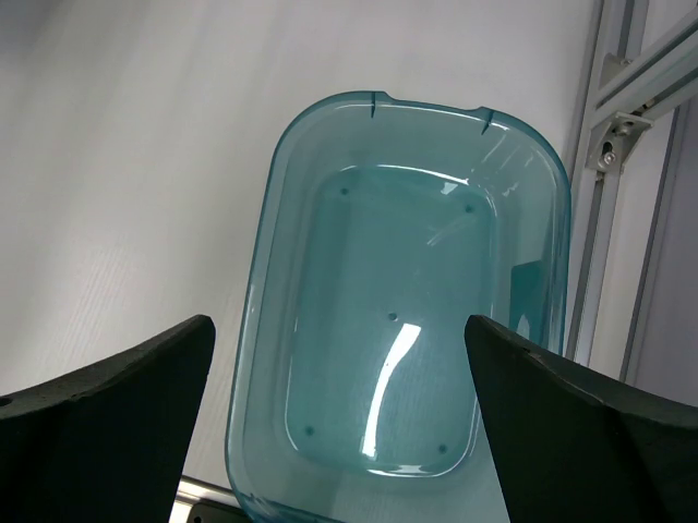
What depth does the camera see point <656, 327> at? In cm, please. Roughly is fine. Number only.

45

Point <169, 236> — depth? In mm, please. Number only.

422

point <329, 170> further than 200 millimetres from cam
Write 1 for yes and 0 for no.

1

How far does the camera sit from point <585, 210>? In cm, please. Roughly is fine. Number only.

41

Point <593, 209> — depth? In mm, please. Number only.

414

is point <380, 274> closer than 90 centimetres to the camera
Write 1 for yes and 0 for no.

1

